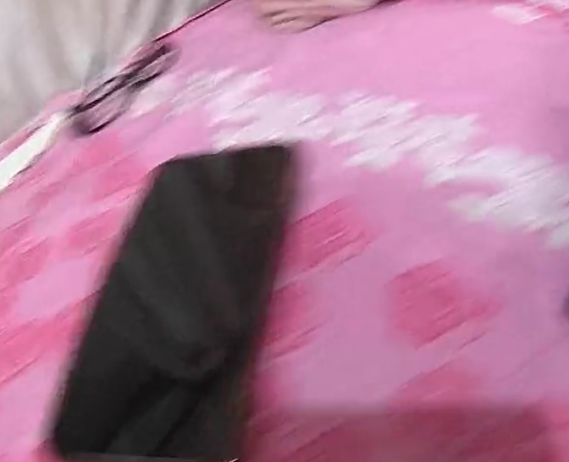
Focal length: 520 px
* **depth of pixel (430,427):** 14.5 cm
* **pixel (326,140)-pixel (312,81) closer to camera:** Pixel (326,140)
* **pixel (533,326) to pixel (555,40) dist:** 27.2 cm
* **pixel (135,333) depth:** 19.4 cm
